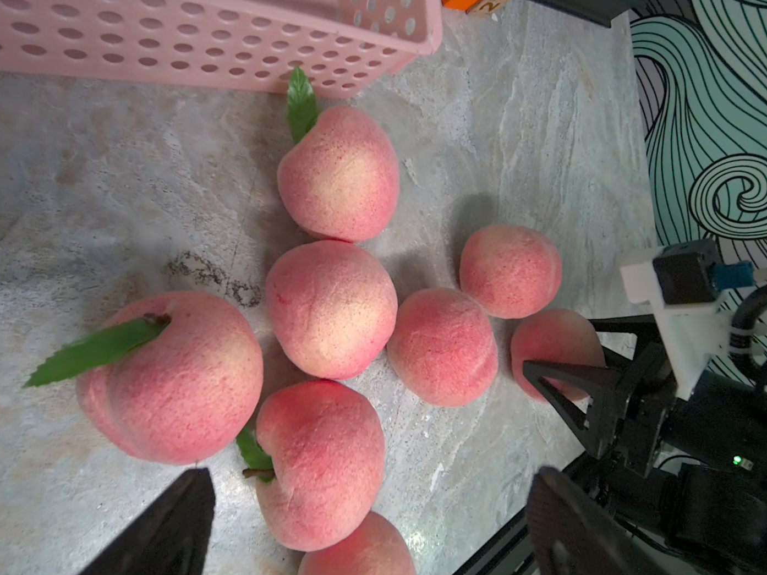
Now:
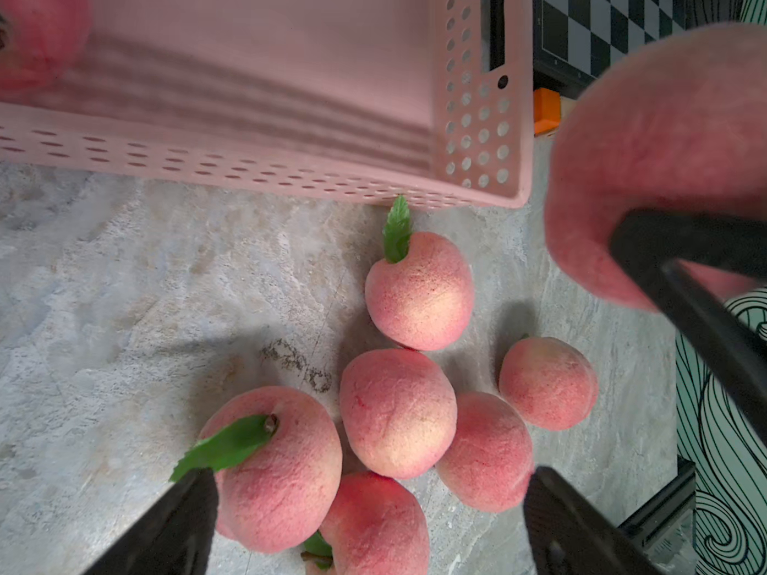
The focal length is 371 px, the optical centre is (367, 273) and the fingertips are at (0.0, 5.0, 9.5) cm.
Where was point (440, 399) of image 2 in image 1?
[368, 279]
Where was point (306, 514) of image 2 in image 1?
[208, 409]
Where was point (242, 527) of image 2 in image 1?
[134, 433]
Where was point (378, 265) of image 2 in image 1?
[287, 154]
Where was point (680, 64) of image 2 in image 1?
out of view
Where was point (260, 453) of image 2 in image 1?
[143, 349]
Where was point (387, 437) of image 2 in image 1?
[311, 328]
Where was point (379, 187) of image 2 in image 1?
[262, 50]
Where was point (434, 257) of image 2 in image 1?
[338, 123]
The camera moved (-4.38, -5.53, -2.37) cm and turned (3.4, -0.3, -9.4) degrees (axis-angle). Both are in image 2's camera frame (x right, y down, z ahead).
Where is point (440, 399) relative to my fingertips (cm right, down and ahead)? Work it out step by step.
Match in image 1: (368, 279)
Lens distortion: small, but non-square pixels can throw off triangulation
Depth ≈ 22.2 cm
Right of the camera ≈ 4.3 cm
Down from the camera ≈ 7.0 cm
From the fingertips = (right, down, depth) − fingertips = (4.3, 7.0, 22.2) − (0.0, 5.0, 9.5) = (4.3, 2.0, 12.7) cm
Would closing now pinch that exact spot? no
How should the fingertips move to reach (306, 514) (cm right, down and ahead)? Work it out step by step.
Match in image 1: (208, 409)
Lens distortion: small
Corrected for the turn = (208, 409) rotated by (-3.4, 0.3, 9.4) degrees = (185, 406)
Parallax in x = 185 − 306 = -121 px
Pixels from centre = 185 − 367 = -182 px
Depth = (focal length × move right − pixels from centre × move ahead) ÷ parallax = (371 × (-4.38) − (-182) × (-2.37)) ÷ (-121) = (-1624.98 − 431.34) ÷ (-121) = -2056.32 ÷ (-121) = 17.0 cm
Right of the camera ≈ -2.8 cm
Down from the camera ≈ 10.4 cm
From the fingertips = (right, down, depth) − fingertips = (-2.8, 10.4, 17.0) − (0.0, 5.0, 9.5) = (-2.8, 5.4, 7.5) cm
Would closing now pinch that exact spot? no
